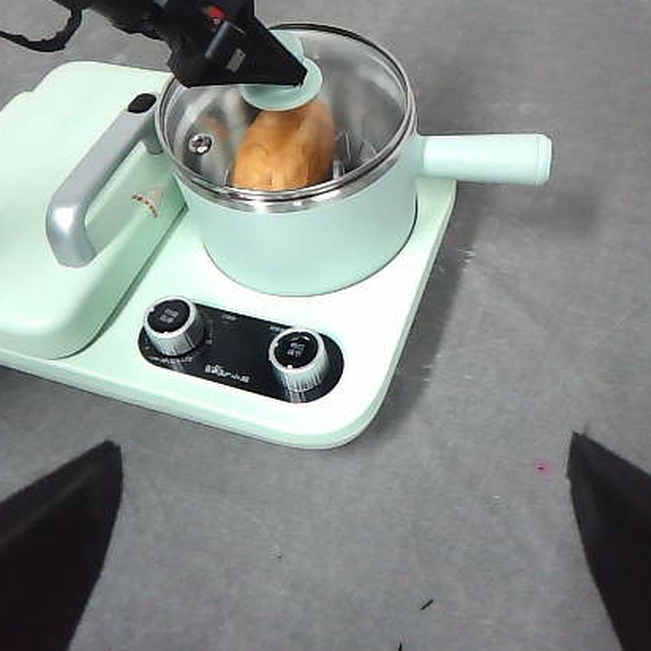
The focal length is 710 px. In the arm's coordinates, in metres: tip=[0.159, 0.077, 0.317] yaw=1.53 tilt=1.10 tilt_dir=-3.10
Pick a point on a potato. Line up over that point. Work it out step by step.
Potato: pixel (286, 147)
Spot straight below the gripper: below the image
Error right in the image: about -0.060 m
Error up in the image: about 0.290 m
Image right, in the arm's axes = (cos(yaw), sin(yaw)) = (cos(1.53), sin(1.53)) = (0.041, 0.999)
Image up, in the arm's axes = (-sin(yaw), cos(yaw)) = (-0.999, 0.041)
Move = error right * image right + error up * image up = -0.060 * (0.041, 0.999) + 0.290 * (-0.999, 0.041) = (-0.292, -0.048) m
Goal = tip + move = (0.159, 0.077) + (-0.292, -0.048) = (-0.133, 0.029) m
Length of the move = sqrt((-0.292)^2 + (-0.048)^2) = 0.296 m
Lined up already (within 0.02 m)? 0.296 >= 0.02, so no
